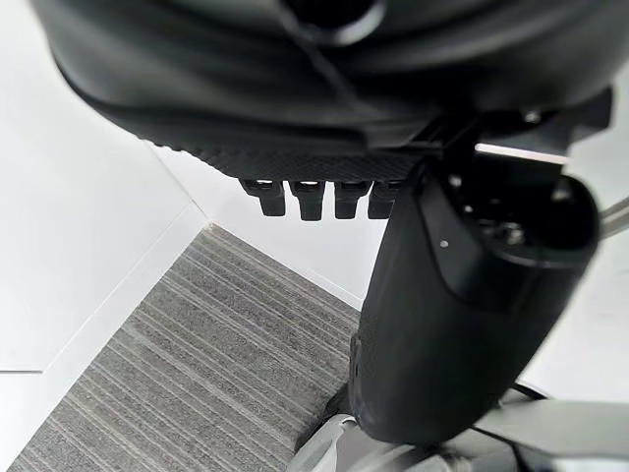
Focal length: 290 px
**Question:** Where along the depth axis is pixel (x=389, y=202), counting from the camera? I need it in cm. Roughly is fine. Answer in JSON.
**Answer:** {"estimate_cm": 11}

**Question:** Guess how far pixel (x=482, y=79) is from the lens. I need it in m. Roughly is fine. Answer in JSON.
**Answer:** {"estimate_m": 0.05}

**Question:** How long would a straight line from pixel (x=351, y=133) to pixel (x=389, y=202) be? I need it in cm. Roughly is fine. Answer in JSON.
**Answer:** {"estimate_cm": 6}

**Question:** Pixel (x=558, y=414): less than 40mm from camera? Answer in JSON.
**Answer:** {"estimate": false}

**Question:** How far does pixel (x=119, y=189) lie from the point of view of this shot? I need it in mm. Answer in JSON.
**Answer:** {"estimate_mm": 443}

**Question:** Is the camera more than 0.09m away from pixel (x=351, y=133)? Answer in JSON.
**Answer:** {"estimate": false}

